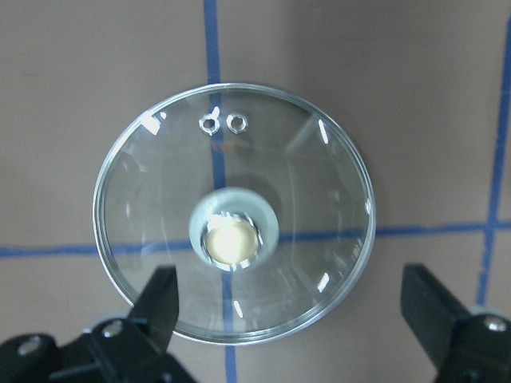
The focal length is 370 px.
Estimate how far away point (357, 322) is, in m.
0.32
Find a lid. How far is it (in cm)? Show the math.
Pixel: (263, 144)
Endpoints: (186, 91), (280, 337)
Span in the image = √((280 - 186)² + (337 - 91)²) = 263 px
Actual span ≈ 21.8 cm
Distance = focal length · actual span / span in the image = 370 · 21.8 / 263 = 30.7 cm
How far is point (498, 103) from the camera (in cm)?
29.8
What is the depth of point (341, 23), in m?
0.28
